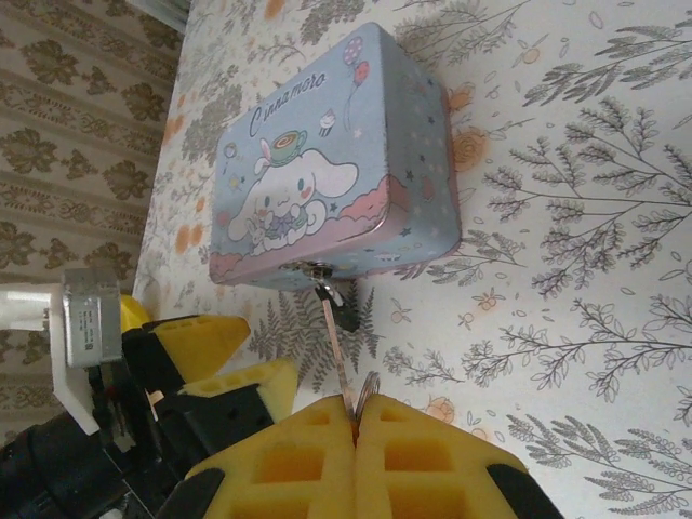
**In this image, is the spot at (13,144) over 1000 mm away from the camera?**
nope

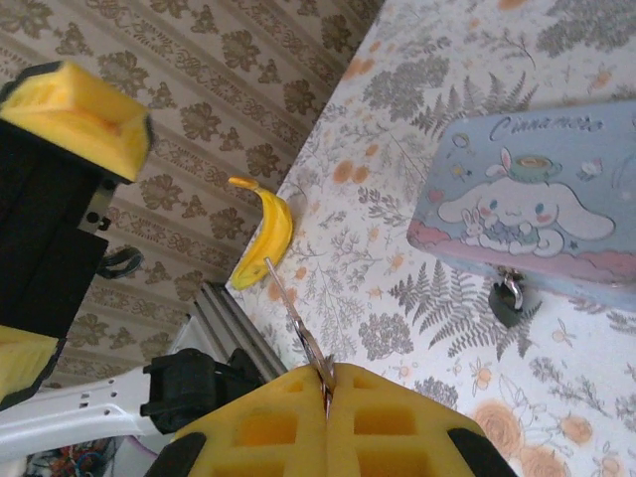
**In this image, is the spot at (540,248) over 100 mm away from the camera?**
yep

